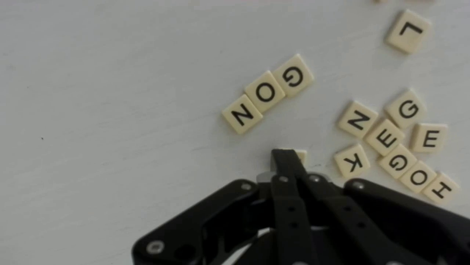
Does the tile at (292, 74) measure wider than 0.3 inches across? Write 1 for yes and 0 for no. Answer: 1
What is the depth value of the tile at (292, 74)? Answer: Around 6 inches.
